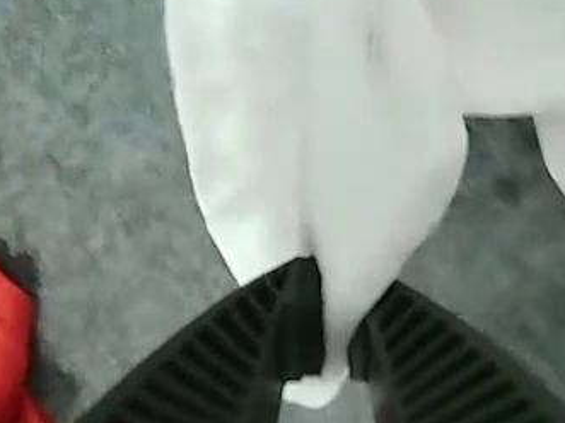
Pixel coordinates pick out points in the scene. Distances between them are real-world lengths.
Point (500, 319) lies at a distance from point (502, 219) of about 1.3 inches.
From the lens, point (74, 72) is about 9.5 inches away.
The estimated depth of point (104, 120) from the camera is 9.6 inches.
Relative to the camera, point (502, 219) sits at a depth of 9.0 inches.
Between point (104, 120) and point (5, 307), the distance is 2.5 inches.
Along the camera's viewing axis, point (108, 41) is 9.3 inches out.
Measured from the camera, point (500, 319) is 9.3 inches away.
